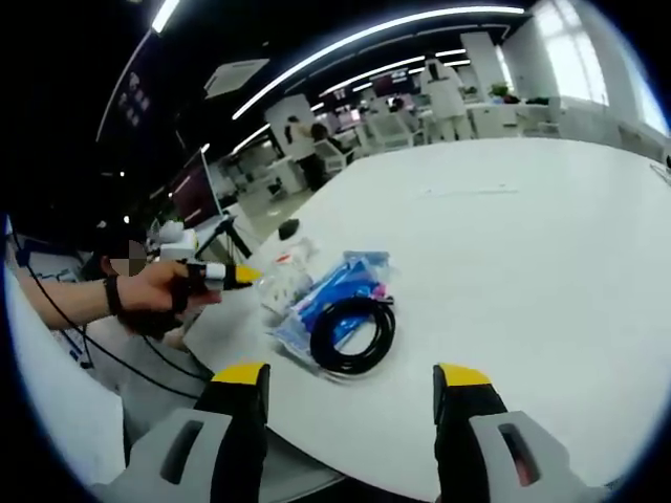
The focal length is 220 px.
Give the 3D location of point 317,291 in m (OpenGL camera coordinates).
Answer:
(-0.046, -0.050, -0.363)

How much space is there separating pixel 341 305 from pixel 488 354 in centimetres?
20.2

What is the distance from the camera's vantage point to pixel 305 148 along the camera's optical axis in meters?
2.977

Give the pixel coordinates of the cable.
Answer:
(349, 334)

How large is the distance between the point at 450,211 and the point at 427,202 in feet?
0.251

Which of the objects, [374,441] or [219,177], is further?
[219,177]

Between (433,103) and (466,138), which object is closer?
(433,103)

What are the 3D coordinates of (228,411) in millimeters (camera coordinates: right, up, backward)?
(-44, -56, -61)

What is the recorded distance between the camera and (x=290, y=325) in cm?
32.6

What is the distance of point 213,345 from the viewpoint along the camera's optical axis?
0.395 metres

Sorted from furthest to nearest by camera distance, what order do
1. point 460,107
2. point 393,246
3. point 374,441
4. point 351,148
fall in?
point 351,148 → point 460,107 → point 393,246 → point 374,441

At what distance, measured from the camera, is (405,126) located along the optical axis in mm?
2321

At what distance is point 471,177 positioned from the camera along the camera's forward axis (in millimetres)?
517

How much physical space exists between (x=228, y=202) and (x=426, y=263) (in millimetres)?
5050

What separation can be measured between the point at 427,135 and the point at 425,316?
10.230 ft

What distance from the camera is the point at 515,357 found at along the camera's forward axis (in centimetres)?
17.1

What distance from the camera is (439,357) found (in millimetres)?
218

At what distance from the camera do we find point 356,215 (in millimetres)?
586
